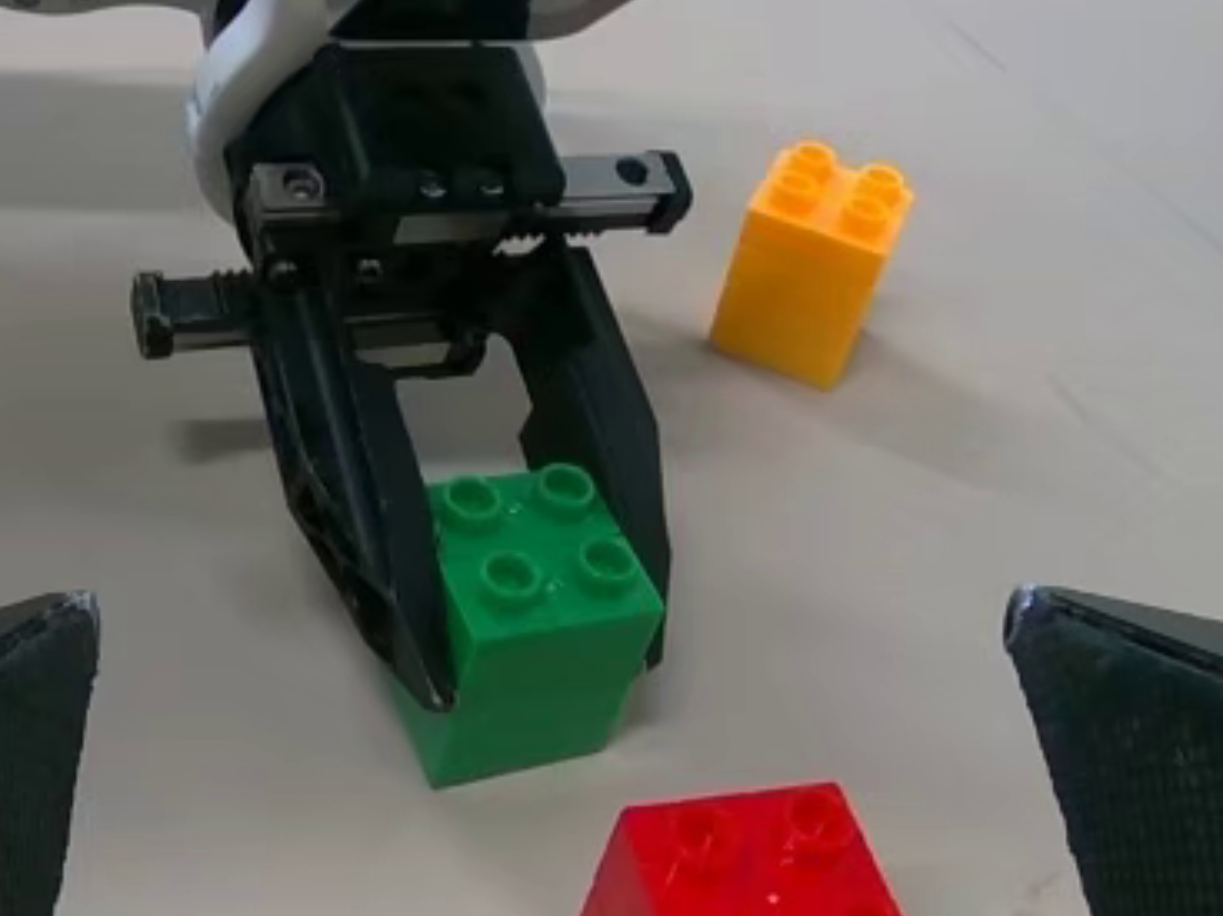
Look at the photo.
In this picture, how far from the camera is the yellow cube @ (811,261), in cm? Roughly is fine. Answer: About 27 centimeters.
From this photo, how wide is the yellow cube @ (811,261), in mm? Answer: Roughly 30 millimeters.
